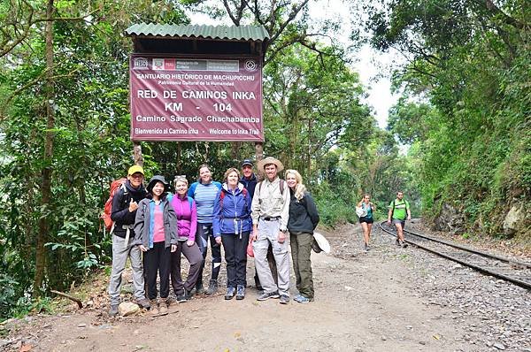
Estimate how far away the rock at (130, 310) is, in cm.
524.2
